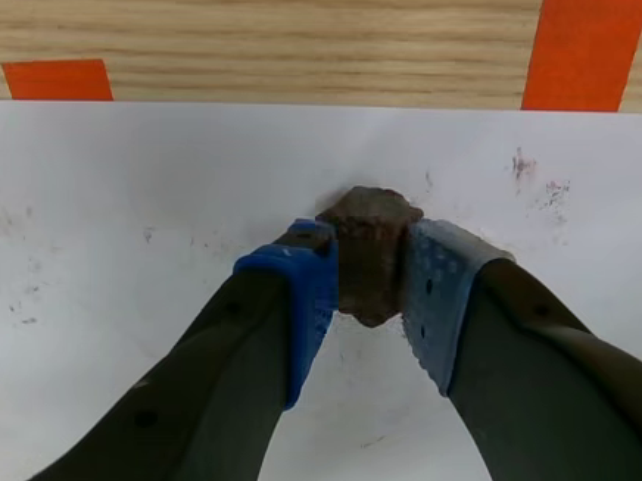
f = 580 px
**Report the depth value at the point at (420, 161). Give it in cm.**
12.2 cm

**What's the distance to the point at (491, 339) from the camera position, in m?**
0.108 m

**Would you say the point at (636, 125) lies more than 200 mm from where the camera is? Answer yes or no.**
no

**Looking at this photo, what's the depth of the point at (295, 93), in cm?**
11.5 cm

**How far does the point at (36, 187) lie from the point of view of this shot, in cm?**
12.4 cm

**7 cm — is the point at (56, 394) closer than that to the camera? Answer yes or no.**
no

